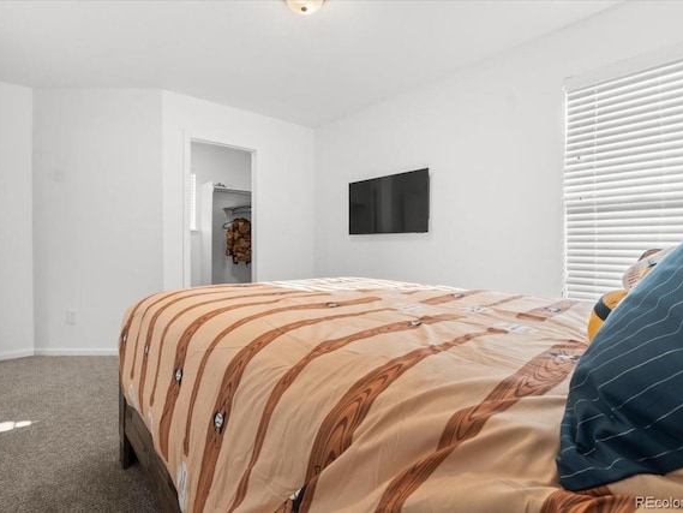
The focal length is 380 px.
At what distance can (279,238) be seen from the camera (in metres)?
4.47

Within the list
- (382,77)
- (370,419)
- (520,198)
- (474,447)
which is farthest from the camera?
(382,77)

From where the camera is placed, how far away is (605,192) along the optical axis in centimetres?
248

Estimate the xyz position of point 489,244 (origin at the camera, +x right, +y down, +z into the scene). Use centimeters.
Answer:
(116, -9, 304)

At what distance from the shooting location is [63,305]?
3.49m

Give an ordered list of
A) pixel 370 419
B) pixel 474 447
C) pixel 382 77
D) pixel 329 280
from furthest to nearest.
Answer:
pixel 382 77, pixel 329 280, pixel 370 419, pixel 474 447

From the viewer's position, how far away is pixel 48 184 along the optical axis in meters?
3.44

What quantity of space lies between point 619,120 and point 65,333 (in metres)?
4.70

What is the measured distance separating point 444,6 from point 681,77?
140 cm

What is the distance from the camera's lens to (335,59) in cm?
308

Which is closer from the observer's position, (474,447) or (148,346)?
(474,447)

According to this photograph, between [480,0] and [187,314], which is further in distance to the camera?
[480,0]

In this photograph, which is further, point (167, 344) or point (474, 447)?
point (167, 344)

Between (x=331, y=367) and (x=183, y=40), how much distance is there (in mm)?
2948

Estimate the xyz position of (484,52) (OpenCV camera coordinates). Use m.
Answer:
(1.08, -1.55, 2.94)

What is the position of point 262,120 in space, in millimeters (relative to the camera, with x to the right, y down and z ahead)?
(-902, -1538, 4311)

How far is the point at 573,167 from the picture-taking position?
8.55 ft

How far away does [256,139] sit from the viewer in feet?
14.0

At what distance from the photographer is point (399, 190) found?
12.1ft

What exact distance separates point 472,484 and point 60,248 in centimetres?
412

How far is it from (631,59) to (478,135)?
101 centimetres

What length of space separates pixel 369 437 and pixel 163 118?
3811mm

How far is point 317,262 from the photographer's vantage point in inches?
186
